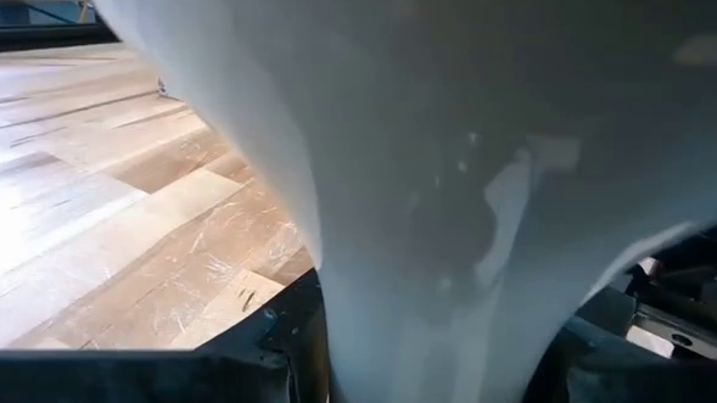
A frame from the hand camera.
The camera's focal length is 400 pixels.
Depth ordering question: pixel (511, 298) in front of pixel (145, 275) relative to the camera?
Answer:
Yes
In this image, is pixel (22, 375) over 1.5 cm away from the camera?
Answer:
Yes
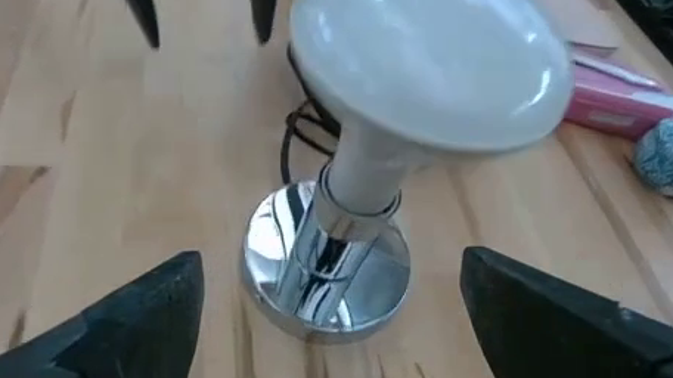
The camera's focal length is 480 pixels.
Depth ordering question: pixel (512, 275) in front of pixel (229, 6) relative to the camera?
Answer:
Yes
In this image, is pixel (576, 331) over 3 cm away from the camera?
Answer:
Yes
